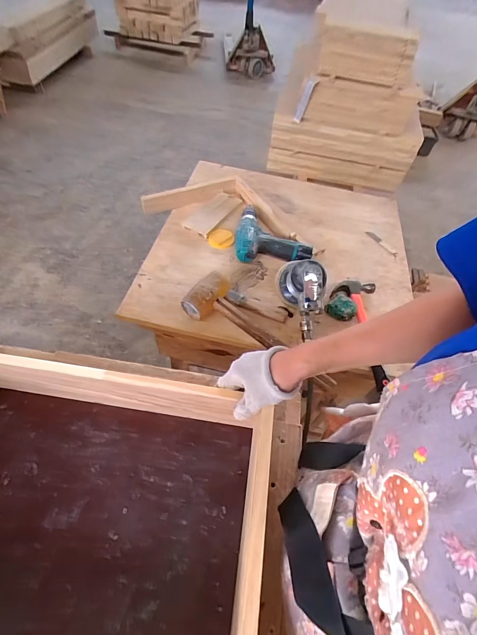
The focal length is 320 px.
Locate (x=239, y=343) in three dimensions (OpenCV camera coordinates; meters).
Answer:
(0.002, 0.054, 0.659)

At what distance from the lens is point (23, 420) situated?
49.1 centimetres

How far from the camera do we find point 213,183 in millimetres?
910

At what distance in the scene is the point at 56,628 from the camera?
1.172ft

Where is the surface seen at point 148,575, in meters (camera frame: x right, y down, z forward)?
(-0.111, 0.317, 0.391)

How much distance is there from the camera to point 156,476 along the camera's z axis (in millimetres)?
456

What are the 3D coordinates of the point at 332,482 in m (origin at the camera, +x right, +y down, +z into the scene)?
(0.095, 0.167, 0.322)

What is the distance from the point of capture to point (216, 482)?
0.458 m

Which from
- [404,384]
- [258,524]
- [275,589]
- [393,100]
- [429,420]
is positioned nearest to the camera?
[429,420]

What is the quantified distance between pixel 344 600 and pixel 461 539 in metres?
0.175

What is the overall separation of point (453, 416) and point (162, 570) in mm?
403

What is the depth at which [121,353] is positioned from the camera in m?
1.418

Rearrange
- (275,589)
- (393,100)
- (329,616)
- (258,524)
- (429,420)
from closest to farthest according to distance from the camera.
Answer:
1. (429,420)
2. (329,616)
3. (258,524)
4. (275,589)
5. (393,100)

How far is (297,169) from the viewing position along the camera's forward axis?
5.453ft

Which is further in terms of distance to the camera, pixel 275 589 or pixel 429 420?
pixel 275 589

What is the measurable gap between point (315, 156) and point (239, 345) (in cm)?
133.1

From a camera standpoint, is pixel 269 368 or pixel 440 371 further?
pixel 269 368

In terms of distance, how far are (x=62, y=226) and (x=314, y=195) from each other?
1.431 metres

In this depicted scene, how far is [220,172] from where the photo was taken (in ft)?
3.385

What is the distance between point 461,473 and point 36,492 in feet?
1.641

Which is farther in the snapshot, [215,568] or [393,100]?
[393,100]

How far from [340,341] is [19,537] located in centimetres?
47.1

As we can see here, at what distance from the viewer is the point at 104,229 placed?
180.1 cm
